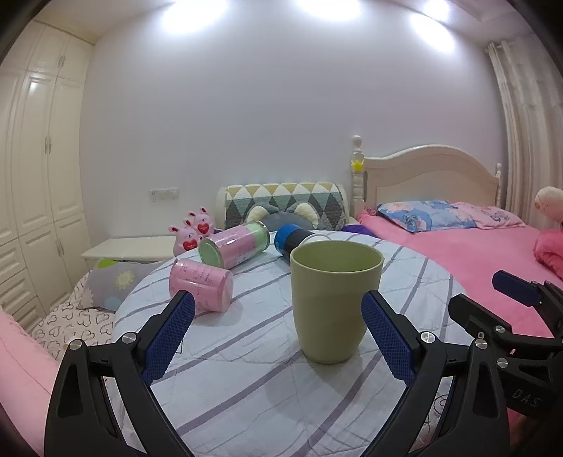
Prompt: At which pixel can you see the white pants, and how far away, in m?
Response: white pants not found

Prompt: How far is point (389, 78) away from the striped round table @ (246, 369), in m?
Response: 1.713

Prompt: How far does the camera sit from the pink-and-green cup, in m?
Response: 0.364

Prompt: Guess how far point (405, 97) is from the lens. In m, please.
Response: 1.125

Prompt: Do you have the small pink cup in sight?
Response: yep

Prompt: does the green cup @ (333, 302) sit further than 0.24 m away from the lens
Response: nope

